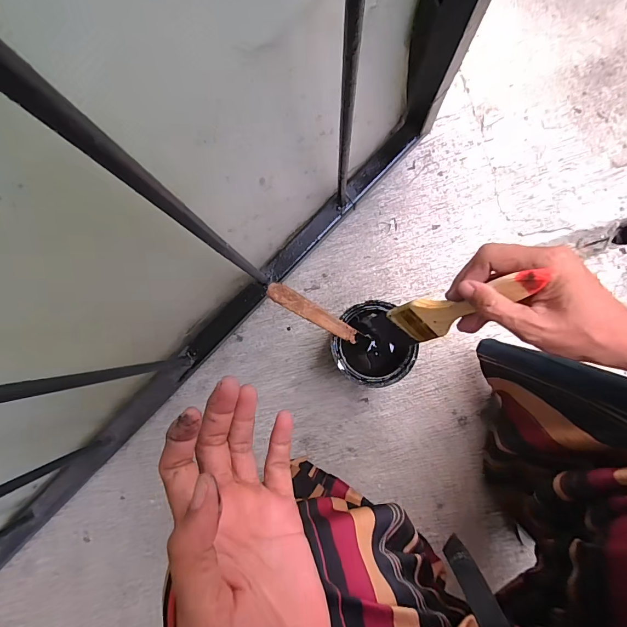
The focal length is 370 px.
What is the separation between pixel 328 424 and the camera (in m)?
0.568

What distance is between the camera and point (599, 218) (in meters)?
0.571

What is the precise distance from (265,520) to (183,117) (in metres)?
0.249

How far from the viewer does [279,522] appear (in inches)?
8.07

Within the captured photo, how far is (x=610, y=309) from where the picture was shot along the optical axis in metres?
0.244

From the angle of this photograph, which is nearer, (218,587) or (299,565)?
(218,587)

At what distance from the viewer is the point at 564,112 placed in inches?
22.84

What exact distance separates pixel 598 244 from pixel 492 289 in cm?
45.5

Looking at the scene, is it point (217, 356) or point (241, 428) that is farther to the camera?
point (217, 356)

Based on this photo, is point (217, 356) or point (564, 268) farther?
point (217, 356)

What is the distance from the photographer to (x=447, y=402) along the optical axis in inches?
21.99

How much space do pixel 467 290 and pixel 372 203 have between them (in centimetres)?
34.9

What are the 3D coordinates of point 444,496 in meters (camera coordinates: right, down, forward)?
(0.198, 0.277, 0.554)

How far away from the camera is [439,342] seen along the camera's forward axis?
0.564m

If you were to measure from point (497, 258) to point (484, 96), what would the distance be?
47.1 centimetres

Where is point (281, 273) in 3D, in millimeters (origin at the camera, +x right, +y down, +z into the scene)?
(-44, -55, 497)

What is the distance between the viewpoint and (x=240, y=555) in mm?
181

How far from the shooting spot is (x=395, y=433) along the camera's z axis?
562 millimetres

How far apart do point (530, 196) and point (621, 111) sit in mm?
198

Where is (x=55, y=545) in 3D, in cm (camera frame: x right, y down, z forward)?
(-40.2, 36.1, 56.9)

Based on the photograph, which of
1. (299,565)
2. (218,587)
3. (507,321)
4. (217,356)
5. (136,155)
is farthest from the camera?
(217,356)

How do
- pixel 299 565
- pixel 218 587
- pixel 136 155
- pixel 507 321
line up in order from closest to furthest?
1. pixel 218 587
2. pixel 299 565
3. pixel 136 155
4. pixel 507 321

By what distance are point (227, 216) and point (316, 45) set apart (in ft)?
0.554
